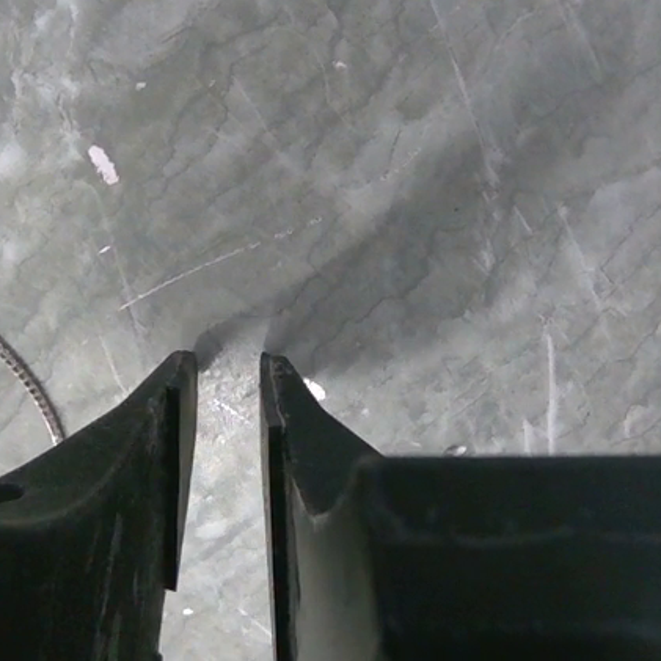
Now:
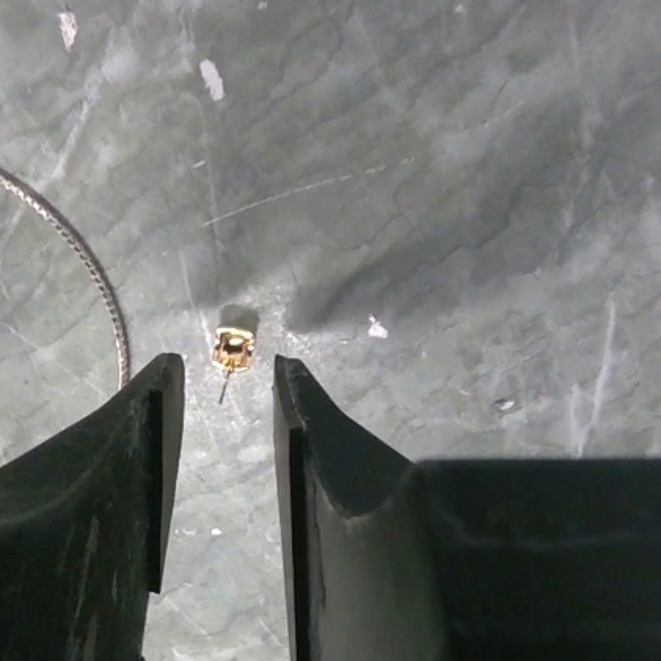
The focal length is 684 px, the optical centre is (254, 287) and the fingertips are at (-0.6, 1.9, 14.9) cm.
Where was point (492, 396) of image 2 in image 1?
[442, 444]
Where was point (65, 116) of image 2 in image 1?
out of view
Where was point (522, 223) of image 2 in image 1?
[442, 268]
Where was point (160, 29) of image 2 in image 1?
[42, 121]
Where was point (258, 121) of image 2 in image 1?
[156, 200]
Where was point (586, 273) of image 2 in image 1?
[516, 310]
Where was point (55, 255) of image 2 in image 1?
out of view
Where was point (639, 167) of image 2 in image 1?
[550, 199]
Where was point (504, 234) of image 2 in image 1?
[426, 281]
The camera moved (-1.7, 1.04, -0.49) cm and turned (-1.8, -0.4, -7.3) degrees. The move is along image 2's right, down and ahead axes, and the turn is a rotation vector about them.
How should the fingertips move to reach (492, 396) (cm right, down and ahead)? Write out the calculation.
Match in image 1: (442, 444)
Lens distortion: small
Corrected for the turn = (442, 444) rotated by (1.8, 0.4, 7.3) degrees = (426, 445)
Parallax in x = 426 - 492 = -66 px
Pixels from centre = 426 - 254 = 172 px
Depth = (focal length · move right - pixels from centre · move ahead) / parallax = (684 · (-1.7) - 172 · (-0.49)) / (-66) = (-1162.8 - (-84.28)) / (-66) = -1078.52 / (-66) = 16.3 cm
Right of the camera = (x - centre x) · depth / focal length = (492 - 254) · 16.3 / 684 = 5.7 cm
Down from the camera = (y - centre y) · depth / focal length = (396 - 287) · 16.3 / 684 = 2.6 cm
From the fingertips = (right, down, depth) - fingertips = (5.7, 2.6, 16.3) - (-0.6, 1.9, 14.9) = (6.3, 0.7, 1.4) cm
If I closed now, would that point be between the fingertips? no
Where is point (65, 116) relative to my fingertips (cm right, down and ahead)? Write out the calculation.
Match in image 1: out of view, so can't triangulate
Estimated depth ≈ 14.8 cm
Right of the camera = (x - centre x) · depth / focal length = (65 - 254) · 14.8 / 684 = -4.1 cm
Down from the camera = (y - centre y) · depth / focal length = (116 - 287) · 14.8 / 684 = -3.7 cm
From the fingertips = (right, down, depth) - fingertips = (-4.1, -3.7, 14.8) - (-0.6, 1.9, 14.9) = (-3.5, -5.6, -0.1) cm
If I closed now, would that point be between the fingertips? no
